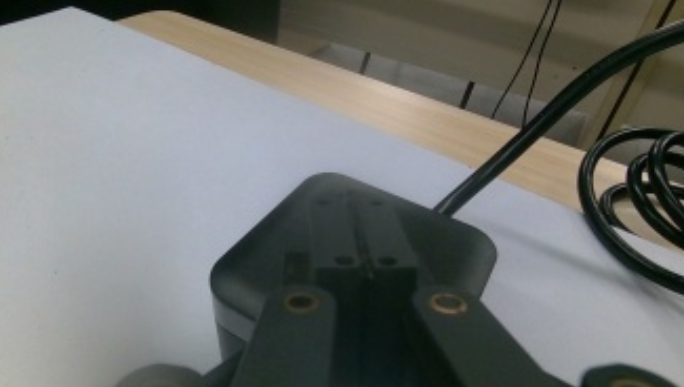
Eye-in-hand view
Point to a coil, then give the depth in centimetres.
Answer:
(x=672, y=205), 22 cm
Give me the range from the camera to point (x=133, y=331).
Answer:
16 cm.
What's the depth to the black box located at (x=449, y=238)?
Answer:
12 cm.
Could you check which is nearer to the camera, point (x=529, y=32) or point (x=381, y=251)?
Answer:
Point (x=381, y=251).
